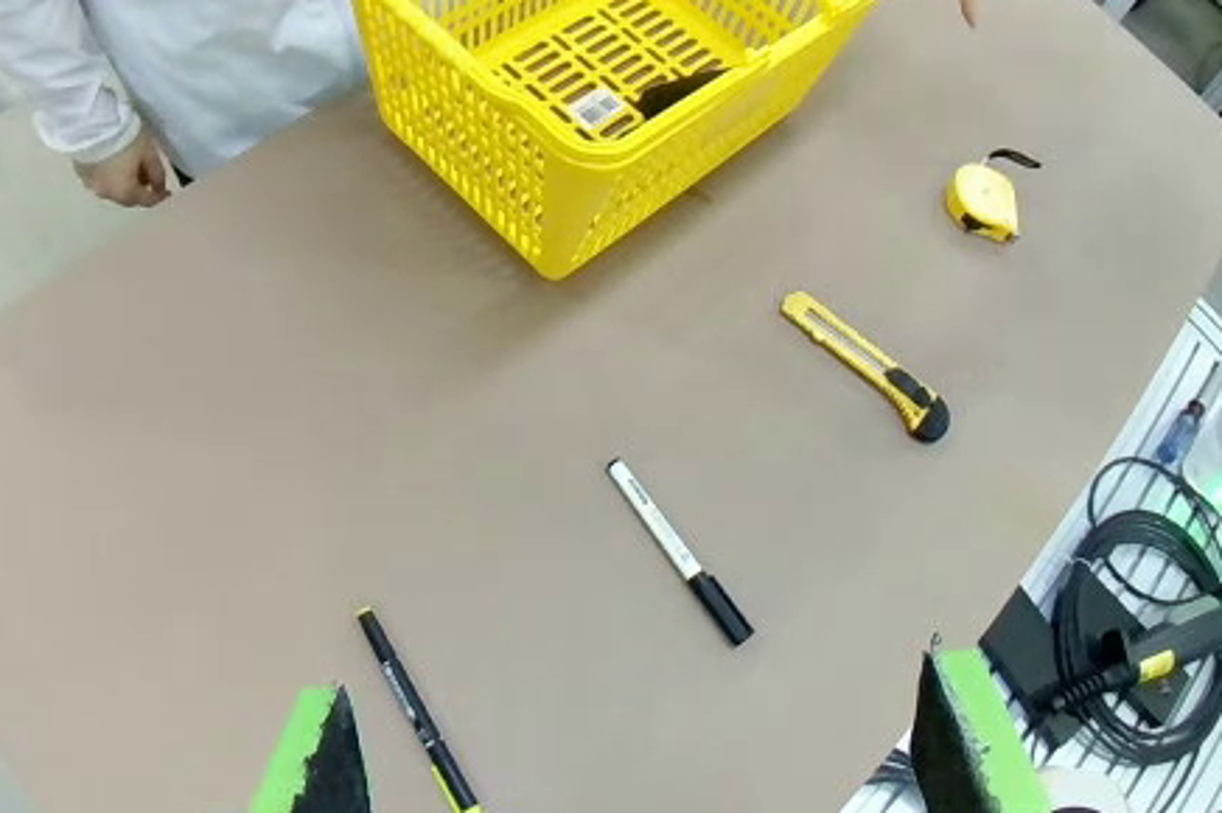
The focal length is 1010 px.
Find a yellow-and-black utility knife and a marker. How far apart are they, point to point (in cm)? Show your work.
Yellow-and-black utility knife: at (917, 405), depth ~ 68.3 cm
Marker: at (707, 587), depth ~ 60.6 cm
Gap in the image plane ~ 19.4 cm
Depth gap = 68.3 - 60.6 = 7.7 cm
Distance = sqrt(gap in the image plane**2 + depth gap**2) = sqrt(19.4**2 + 7.7**2) = 20.9 cm
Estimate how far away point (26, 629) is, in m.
0.53
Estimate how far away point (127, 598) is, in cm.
55.2
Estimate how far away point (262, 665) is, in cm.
55.3
